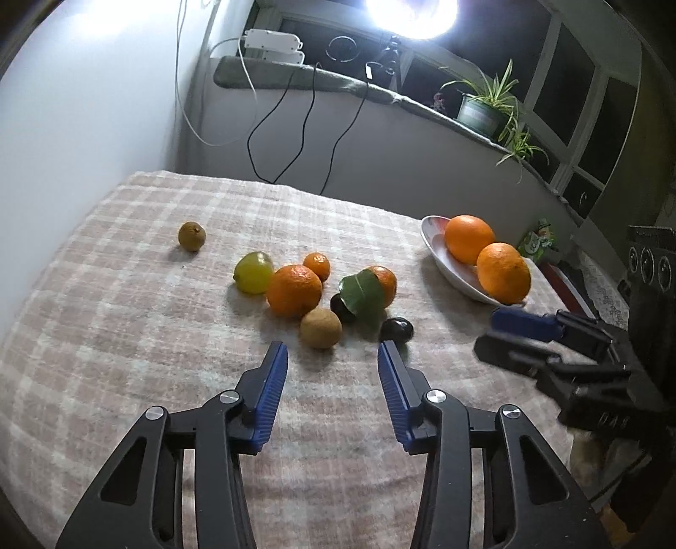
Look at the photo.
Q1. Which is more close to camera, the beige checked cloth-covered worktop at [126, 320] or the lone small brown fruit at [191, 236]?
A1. the beige checked cloth-covered worktop

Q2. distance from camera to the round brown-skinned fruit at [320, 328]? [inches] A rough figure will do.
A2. 7 inches

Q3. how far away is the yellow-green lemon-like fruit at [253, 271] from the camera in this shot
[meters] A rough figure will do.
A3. 0.19 meters

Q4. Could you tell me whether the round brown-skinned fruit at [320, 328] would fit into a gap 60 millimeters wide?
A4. yes

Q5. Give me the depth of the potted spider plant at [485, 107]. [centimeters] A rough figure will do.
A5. 54 centimeters

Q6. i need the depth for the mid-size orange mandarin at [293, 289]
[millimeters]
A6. 175 millimeters

